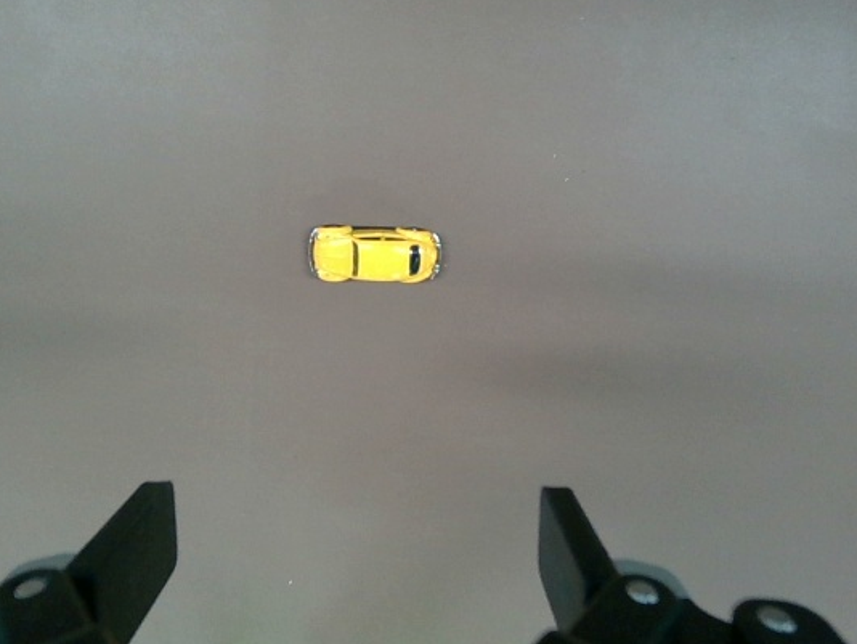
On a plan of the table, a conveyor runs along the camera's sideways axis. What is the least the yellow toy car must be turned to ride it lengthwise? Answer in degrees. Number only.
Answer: 0
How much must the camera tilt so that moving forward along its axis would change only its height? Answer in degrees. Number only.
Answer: 18
